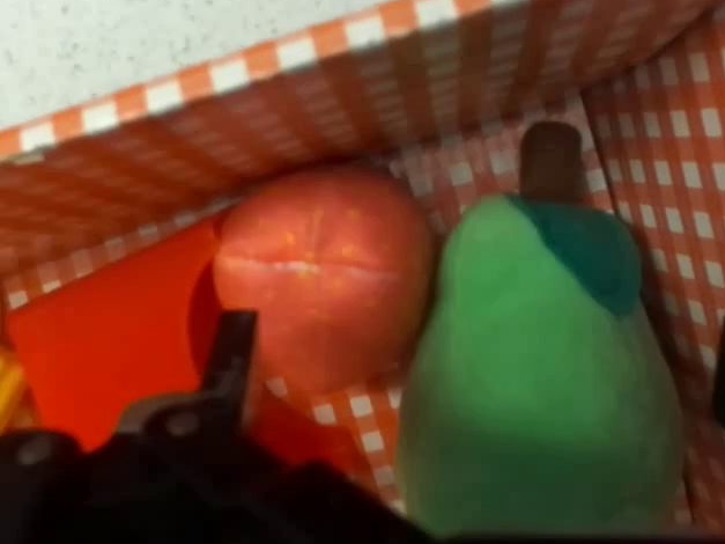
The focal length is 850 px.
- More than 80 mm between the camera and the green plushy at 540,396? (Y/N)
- Y
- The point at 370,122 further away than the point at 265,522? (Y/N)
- Y
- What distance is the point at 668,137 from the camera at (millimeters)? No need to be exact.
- 175 mm
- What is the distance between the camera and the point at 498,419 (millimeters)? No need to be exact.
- 172 mm
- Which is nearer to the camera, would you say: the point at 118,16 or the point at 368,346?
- the point at 368,346
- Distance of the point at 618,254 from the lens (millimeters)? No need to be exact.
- 183 mm
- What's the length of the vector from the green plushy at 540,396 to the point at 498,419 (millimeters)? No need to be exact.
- 9 mm
